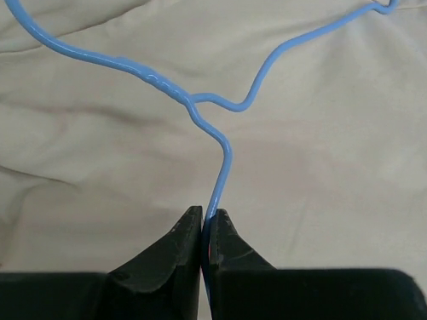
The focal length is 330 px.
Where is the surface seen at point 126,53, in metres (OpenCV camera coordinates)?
(-0.060, -0.074, 0.237)

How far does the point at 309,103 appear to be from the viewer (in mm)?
252

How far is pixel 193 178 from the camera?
0.245 m

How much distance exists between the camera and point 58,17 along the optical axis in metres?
0.226

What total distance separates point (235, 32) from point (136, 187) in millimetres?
133

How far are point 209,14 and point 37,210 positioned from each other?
0.182 metres

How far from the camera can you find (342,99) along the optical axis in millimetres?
267

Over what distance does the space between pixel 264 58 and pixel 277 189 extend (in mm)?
100

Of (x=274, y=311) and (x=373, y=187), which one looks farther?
(x=373, y=187)

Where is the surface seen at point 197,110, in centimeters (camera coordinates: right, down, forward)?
(-1.1, -3.6, 24.8)

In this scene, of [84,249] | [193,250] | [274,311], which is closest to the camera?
[274,311]

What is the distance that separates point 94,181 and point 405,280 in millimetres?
223

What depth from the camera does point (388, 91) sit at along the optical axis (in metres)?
0.275

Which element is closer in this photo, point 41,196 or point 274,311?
point 274,311

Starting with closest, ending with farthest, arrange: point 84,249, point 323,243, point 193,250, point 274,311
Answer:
point 274,311 < point 193,250 < point 84,249 < point 323,243

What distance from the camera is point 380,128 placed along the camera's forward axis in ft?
0.895

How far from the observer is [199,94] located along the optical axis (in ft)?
0.811

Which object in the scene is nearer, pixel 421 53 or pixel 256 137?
pixel 256 137

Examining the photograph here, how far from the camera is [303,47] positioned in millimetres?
264

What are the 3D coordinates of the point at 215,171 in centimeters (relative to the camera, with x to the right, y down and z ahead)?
(0.2, 0.9, 24.6)

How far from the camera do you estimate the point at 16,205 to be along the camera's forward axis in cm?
22.6

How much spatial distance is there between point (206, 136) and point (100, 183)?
0.268 ft

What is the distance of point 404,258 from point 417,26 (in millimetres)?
201
